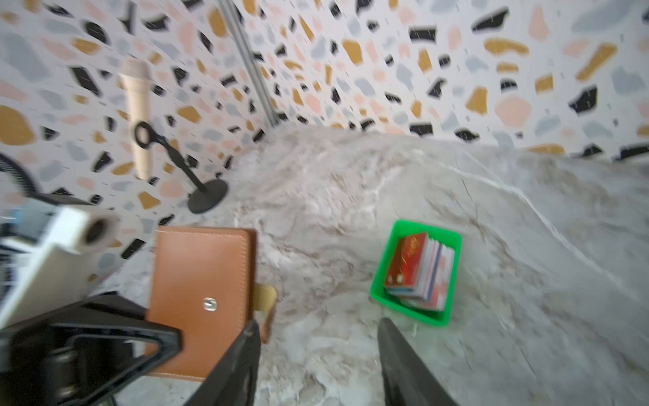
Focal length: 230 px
Prompt: Along the approach axis only, how far from the fingertips to the small green tray at 404,227 in cm?
Response: 24.9 centimeters

Prompt: Does the small green tray at 404,227 appear on the left or right relative to the tool tip?
Response: right

